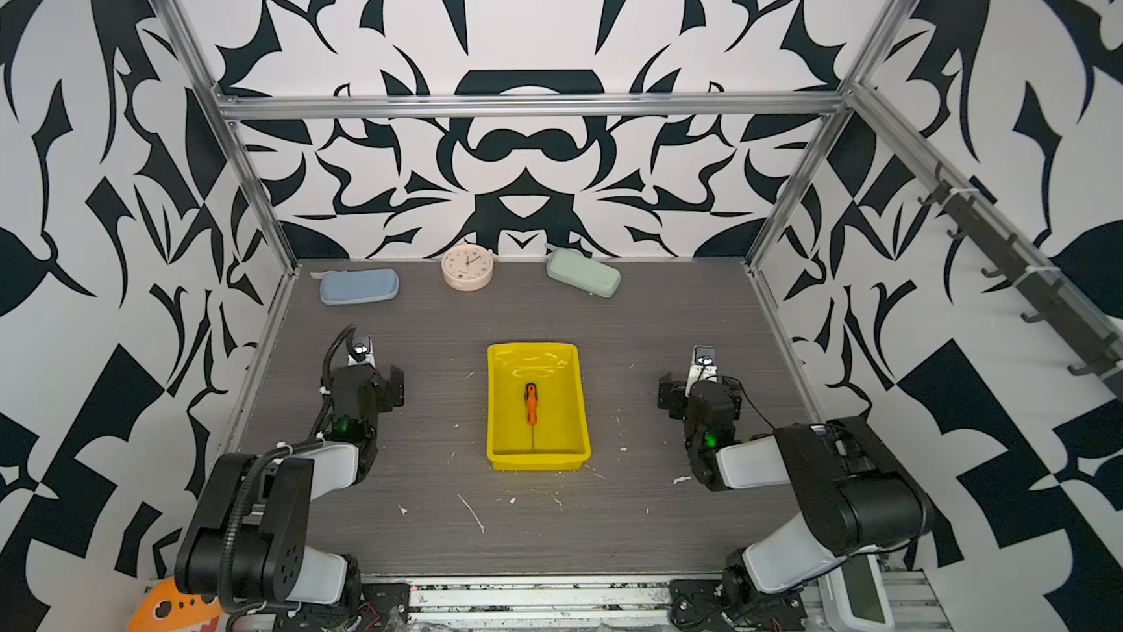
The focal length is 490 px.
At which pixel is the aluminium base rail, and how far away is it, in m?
(916, 607), 0.766 m
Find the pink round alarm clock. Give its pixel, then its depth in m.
(466, 267), 1.184 m
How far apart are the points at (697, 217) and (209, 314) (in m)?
1.092
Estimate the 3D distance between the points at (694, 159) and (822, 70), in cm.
26.4
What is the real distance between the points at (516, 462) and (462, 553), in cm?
17.0
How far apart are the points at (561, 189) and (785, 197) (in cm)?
50.7
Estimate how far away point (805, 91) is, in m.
0.948
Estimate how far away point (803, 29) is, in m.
0.866
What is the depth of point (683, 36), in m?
0.872
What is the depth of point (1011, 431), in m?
0.643
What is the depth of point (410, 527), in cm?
84.0
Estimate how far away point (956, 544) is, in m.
0.728
